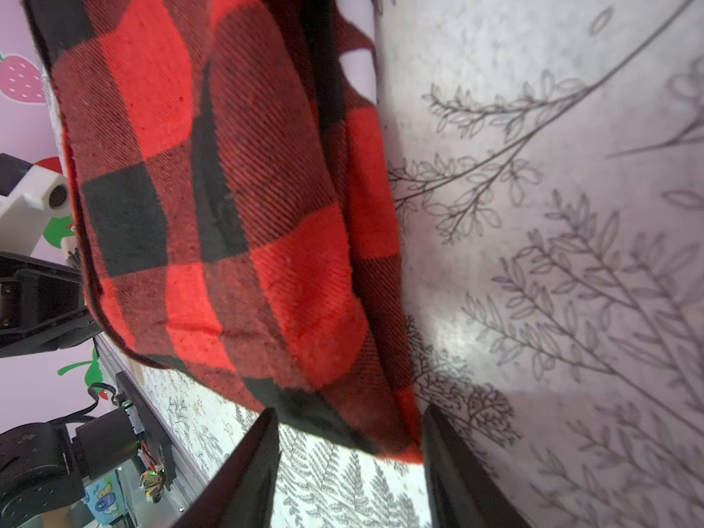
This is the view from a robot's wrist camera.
i need the depth for the spot at (616, 495)
Options: 5 inches | 3 inches | 8 inches
3 inches

i need the depth for the spot at (152, 308)
Options: 1 inch | 3 inches | 5 inches | 9 inches
5 inches

i need the depth for the spot at (248, 253)
Options: 3 inches | 6 inches
3 inches

i need the depth for the spot at (243, 181)
Options: 3 inches | 1 inch | 2 inches | 5 inches
3 inches

i need the depth for the spot at (412, 325)
Options: 5 inches | 3 inches | 2 inches | 4 inches
4 inches

i need the depth for the spot at (427, 397)
Options: 3 inches | 4 inches | 2 inches
4 inches

